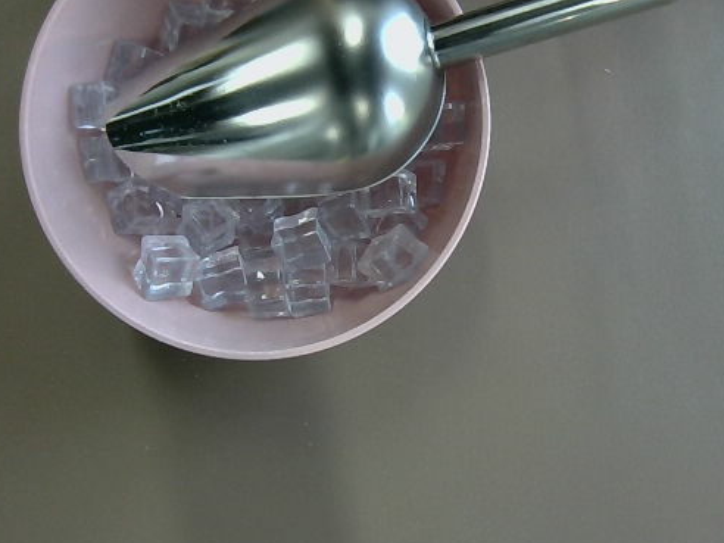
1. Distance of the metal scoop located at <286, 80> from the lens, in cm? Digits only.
27.9
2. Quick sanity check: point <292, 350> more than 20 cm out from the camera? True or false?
True.
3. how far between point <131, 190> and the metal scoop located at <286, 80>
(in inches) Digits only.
4.1
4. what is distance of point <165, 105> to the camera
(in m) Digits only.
0.298
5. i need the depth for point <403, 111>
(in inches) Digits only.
11.0
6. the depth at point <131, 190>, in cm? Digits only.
33.5
